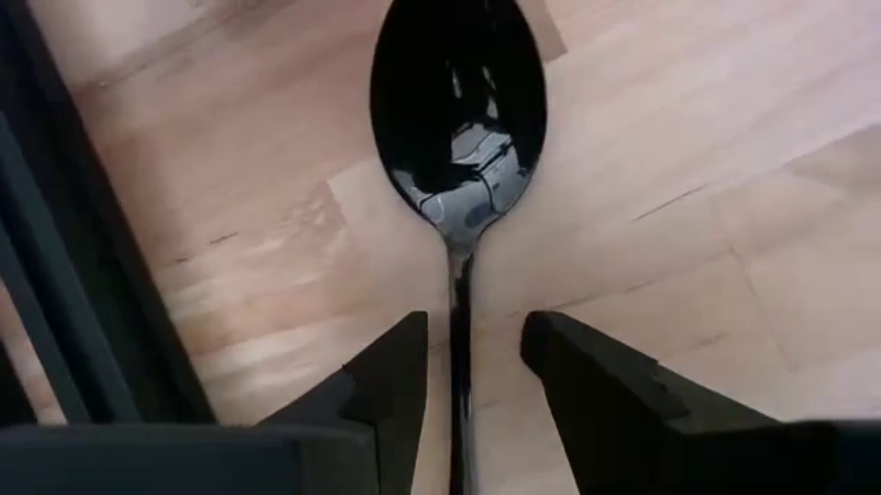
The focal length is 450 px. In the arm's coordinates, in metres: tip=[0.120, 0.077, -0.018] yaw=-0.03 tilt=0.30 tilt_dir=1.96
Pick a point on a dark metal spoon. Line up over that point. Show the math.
Dark metal spoon: pixel (457, 125)
Spot straight below the gripper: (485, 326)
Offset right in the picture: about -0.006 m
Offset up in the picture: about 0.049 m
Picture right, in the arm's axes = (cos(yaw), sin(yaw)) = (cos(-0.03), sin(-0.03)) = (1.000, -0.030)
Picture up, in the arm's axes = (-sin(yaw), cos(yaw)) = (0.030, 1.000)
Move = offset right * picture right + offset up * picture up = -0.006 * (1.000, -0.030) + 0.049 * (0.030, 1.000) = (-0.005, 0.049) m
New position = tip + move = (0.120, 0.077) + (-0.005, 0.049) = (0.115, 0.126) m
Length of the move = sqrt((-0.005)^2 + 0.049^2) = 0.049 m
Lined up to begin with (within 0.02 m)? 0.049 >= 0.02, so no
